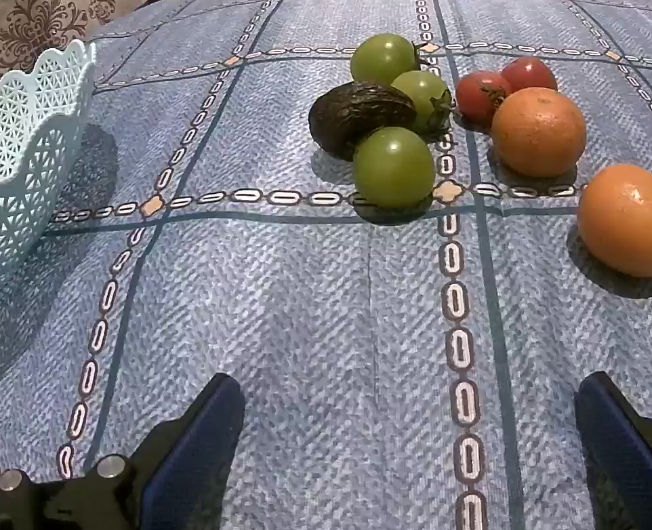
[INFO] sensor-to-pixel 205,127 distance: 8.2 inches.
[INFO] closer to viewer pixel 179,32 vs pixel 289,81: Pixel 289,81.
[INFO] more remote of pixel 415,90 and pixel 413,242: Pixel 415,90.
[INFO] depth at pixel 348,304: 5.2 inches.
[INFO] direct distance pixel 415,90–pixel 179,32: 10.1 inches.
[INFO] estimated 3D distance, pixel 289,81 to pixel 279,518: 8.3 inches.
